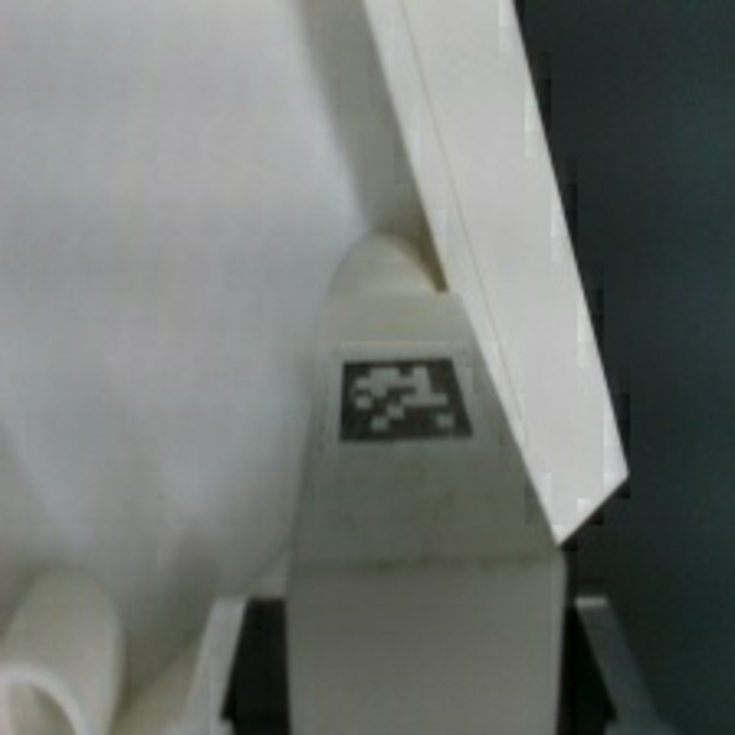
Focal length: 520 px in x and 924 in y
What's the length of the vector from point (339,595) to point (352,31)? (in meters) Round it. Roughly 0.10 m.
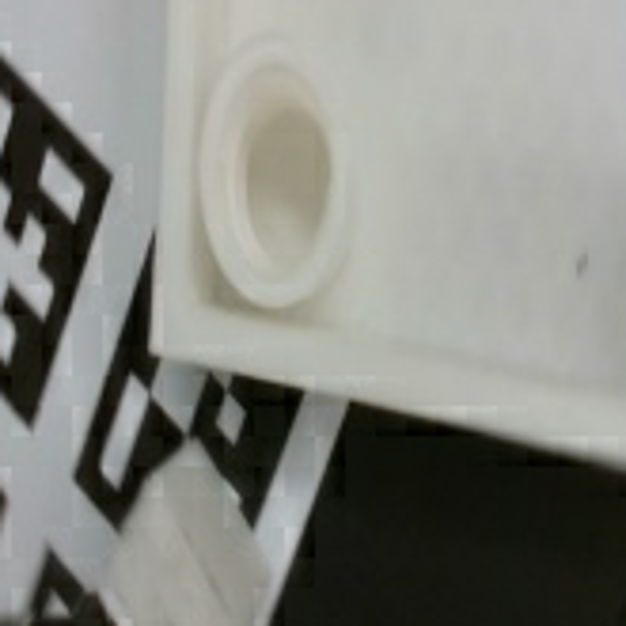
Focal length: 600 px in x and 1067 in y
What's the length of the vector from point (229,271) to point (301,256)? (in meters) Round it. Roughly 0.03 m.
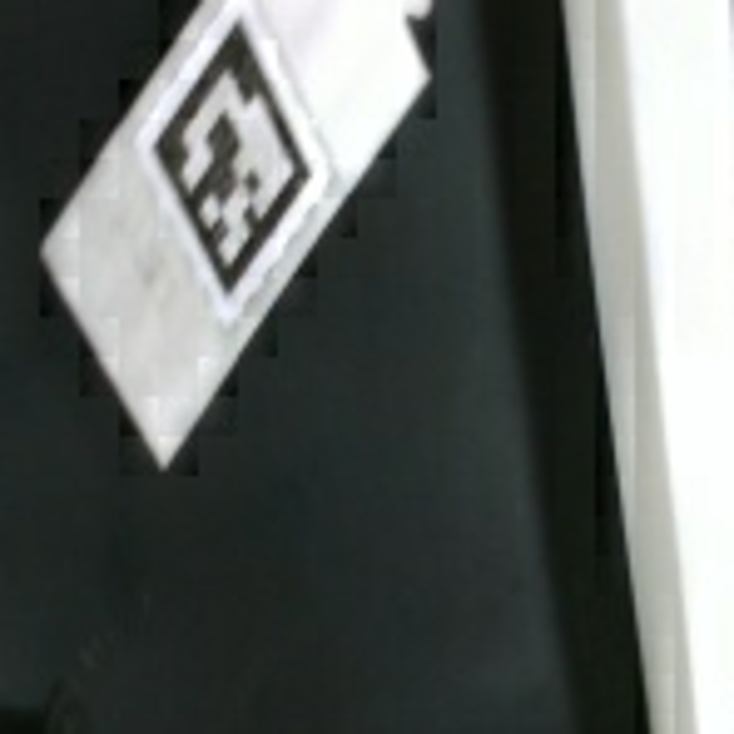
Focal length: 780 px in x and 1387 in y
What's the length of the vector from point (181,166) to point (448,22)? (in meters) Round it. Roughly 0.06 m.
